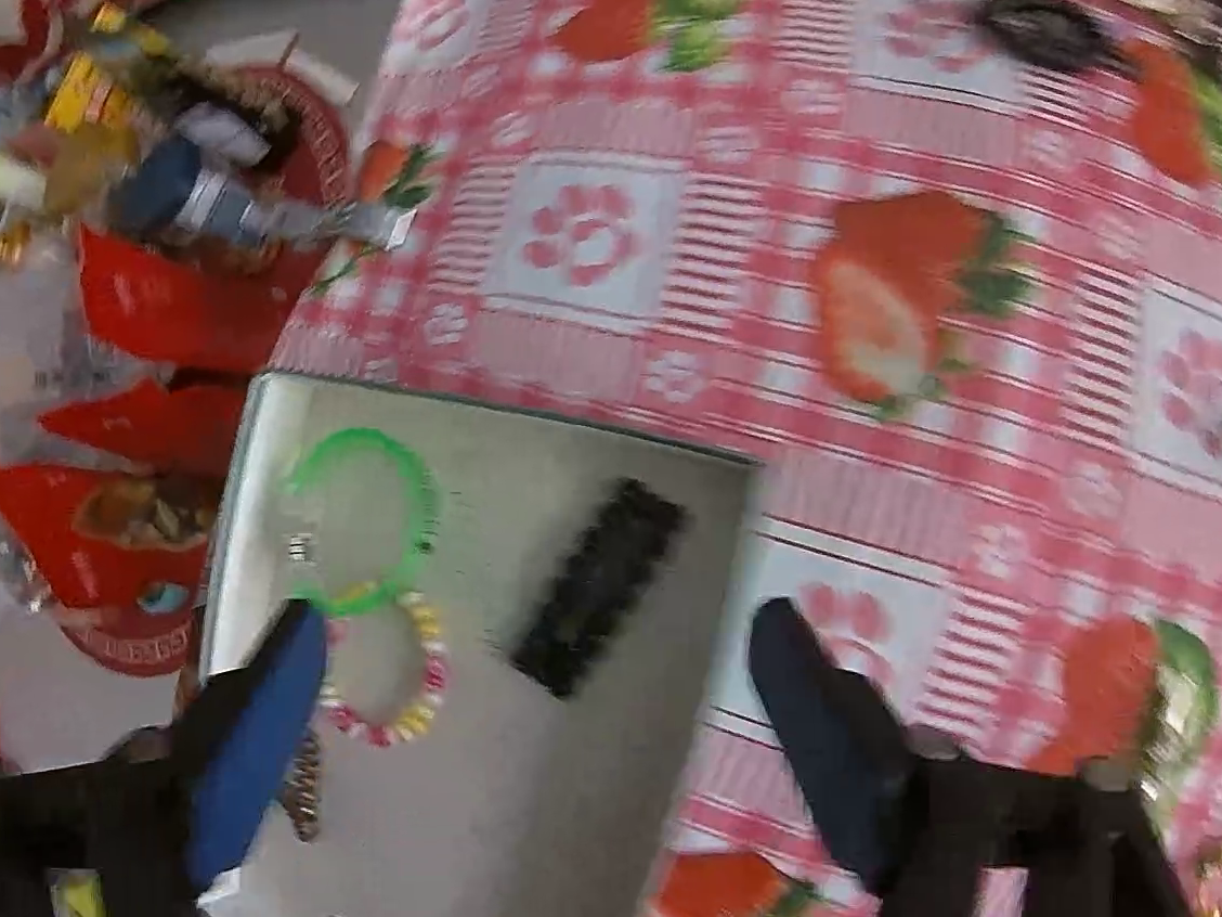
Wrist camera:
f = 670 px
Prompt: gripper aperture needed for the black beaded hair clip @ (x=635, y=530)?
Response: 0.027 m.

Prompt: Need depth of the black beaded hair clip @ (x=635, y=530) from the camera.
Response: 0.220 m.

